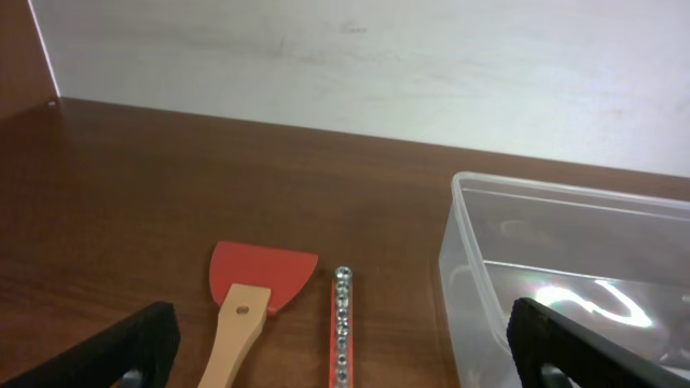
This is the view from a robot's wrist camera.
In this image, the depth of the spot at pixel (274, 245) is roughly 36.3 centimetres.
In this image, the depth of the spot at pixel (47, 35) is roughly 57.3 centimetres.
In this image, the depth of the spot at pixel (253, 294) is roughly 28.6 centimetres.
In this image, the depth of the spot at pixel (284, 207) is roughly 42.0 centimetres.
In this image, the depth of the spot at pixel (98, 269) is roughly 31.0 centimetres.
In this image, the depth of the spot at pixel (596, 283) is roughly 36.0 centimetres.
